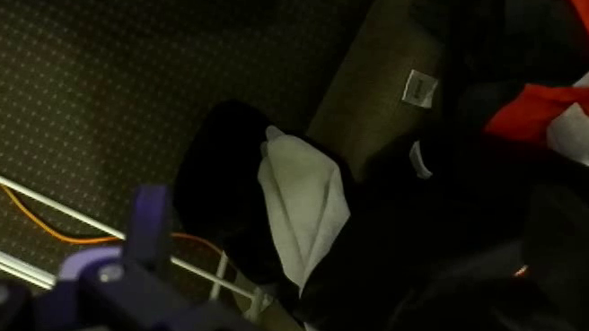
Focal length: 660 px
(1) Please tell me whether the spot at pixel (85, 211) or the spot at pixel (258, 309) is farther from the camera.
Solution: spot at pixel (85, 211)
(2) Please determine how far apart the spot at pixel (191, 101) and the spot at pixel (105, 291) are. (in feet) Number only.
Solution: 4.1
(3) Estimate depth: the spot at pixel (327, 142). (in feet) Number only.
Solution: 3.3
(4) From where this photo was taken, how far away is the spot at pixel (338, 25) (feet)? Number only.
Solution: 4.5
